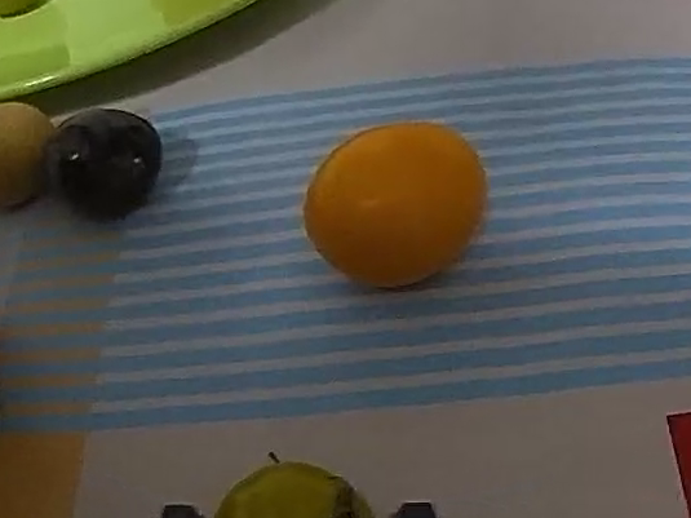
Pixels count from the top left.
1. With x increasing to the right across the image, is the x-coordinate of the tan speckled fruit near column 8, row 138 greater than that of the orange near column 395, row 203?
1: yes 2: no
2: no
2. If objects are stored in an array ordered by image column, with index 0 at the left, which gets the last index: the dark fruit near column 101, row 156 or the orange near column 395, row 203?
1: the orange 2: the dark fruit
1: the orange
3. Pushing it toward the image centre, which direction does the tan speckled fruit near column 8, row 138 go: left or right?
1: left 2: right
2: right
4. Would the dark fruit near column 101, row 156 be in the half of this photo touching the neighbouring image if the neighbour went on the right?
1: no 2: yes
1: no
